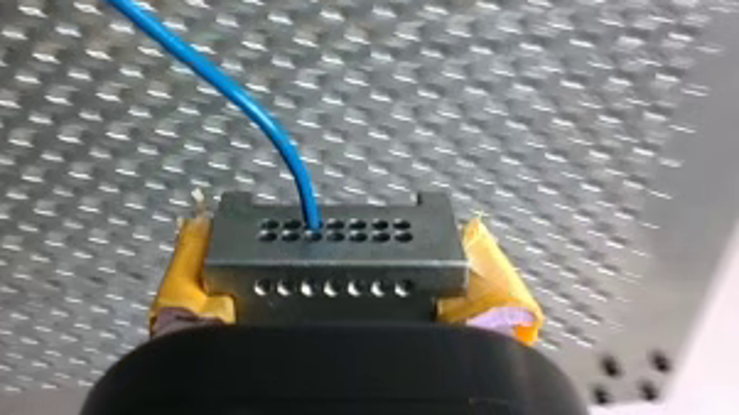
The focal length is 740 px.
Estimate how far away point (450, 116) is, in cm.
31.7
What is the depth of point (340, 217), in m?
0.137
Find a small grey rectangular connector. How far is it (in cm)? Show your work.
Position in the image: (369, 268)
Edge pixels: (207, 259), (465, 259)
Size in the image = 465 - 207 = 258 px
Physical size ≈ 4.4 cm
Depth = focal length × physical size / size in the image = 740 × 4.4 / 258 = 12.6 cm
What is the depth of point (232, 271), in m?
0.126
